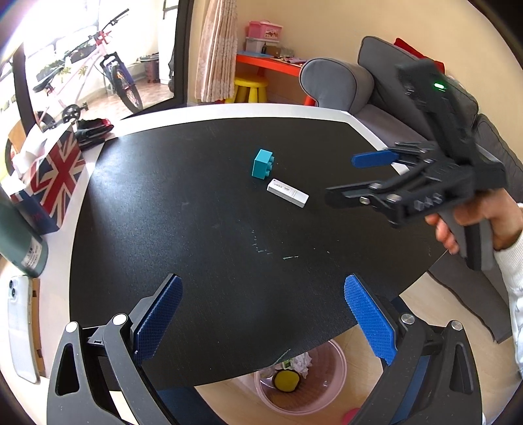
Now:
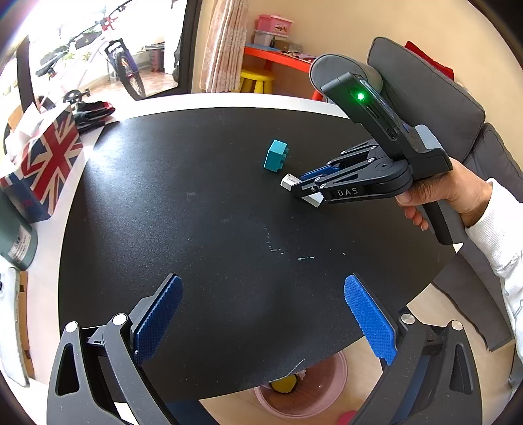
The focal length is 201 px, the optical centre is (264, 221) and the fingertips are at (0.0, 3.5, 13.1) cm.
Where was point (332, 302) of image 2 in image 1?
[315, 296]
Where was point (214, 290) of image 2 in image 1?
[208, 288]
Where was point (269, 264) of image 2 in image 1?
[257, 264]
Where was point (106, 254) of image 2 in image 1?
[112, 259]
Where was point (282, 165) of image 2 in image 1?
[269, 172]
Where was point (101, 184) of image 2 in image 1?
[105, 197]
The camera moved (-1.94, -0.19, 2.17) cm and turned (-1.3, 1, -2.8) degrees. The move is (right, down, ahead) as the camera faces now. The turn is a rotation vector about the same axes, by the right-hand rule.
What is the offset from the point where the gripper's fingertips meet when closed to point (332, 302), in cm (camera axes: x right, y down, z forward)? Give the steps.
In image 1: (315, 296)
Lens distortion: too large to triangulate
Depth by eye ≈ 18.1 cm
Right of the camera ≈ 6.8 cm
Down from the camera ≈ 8.1 cm
From the fingertips = (right, down, depth) - fingertips = (6.8, 8.1, 18.1) - (0.0, 3.5, 13.1) = (6.8, 4.6, 5.0) cm
Between the fingers? no
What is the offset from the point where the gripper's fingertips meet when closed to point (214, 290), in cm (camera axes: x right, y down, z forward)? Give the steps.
In image 1: (208, 288)
Lens distortion: too large to triangulate
Depth by eye ≈ 16.7 cm
Right of the camera ≈ -4.4 cm
Down from the camera ≈ 6.1 cm
From the fingertips = (right, down, depth) - fingertips = (-4.4, 6.1, 16.7) - (0.0, 3.5, 13.1) = (-4.4, 2.6, 3.6) cm
Between the fingers? no
